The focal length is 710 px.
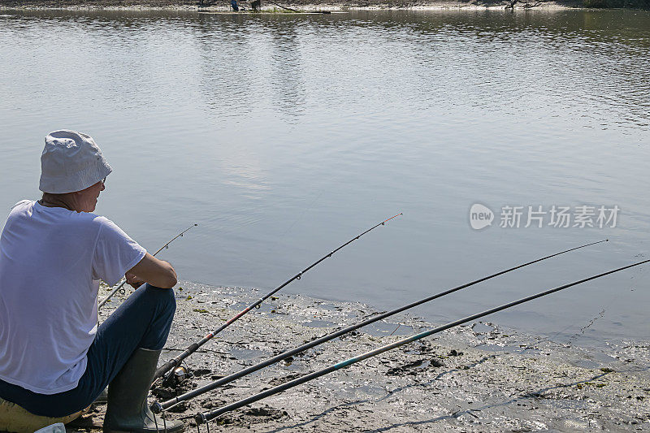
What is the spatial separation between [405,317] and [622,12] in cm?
3284

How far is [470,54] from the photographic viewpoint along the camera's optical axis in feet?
64.0

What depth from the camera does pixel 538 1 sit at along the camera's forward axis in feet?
121

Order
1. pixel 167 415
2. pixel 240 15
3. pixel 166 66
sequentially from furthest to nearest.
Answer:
pixel 240 15 → pixel 166 66 → pixel 167 415

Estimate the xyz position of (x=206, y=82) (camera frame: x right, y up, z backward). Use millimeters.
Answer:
(-2598, 2946, -15703)

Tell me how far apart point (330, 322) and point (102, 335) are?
7.08ft

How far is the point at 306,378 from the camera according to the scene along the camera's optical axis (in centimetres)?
284

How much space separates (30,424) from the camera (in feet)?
8.14

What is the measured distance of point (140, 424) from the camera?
2668mm

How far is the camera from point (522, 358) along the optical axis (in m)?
4.01

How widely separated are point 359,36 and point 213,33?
5671 millimetres

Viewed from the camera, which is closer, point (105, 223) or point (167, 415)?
point (105, 223)

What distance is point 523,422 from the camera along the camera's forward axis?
3229 millimetres

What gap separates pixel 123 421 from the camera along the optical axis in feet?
8.66

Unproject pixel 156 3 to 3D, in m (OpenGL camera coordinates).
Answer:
(-9.72, 12.28, -41.22)

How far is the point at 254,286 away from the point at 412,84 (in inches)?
413

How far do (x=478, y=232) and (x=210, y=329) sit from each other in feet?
10.6

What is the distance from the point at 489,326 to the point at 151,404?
7.59ft

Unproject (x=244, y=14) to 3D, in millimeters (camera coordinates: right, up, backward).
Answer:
(-4055, 10147, -35844)

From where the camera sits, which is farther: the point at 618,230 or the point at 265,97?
the point at 265,97

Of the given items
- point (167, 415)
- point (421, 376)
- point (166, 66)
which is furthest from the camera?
point (166, 66)

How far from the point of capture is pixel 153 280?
241cm

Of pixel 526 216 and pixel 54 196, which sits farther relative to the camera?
pixel 526 216
